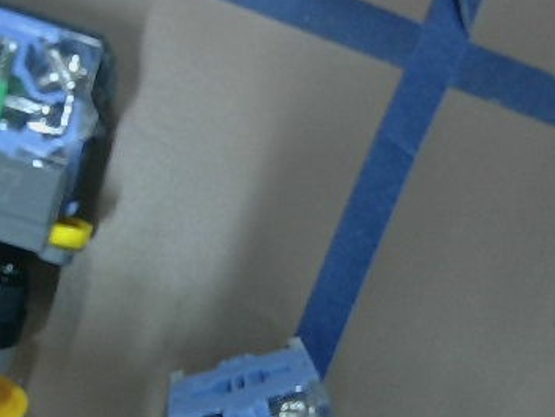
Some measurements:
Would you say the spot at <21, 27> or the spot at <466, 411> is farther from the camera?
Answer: the spot at <466, 411>
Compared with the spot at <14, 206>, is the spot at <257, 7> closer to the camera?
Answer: no
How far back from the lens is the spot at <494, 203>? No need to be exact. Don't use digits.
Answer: sixteen centimetres
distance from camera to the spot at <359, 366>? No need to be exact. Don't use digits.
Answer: seventeen centimetres
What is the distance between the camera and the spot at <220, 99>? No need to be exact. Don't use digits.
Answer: fifteen centimetres
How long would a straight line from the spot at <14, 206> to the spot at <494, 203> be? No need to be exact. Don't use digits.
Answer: ten centimetres
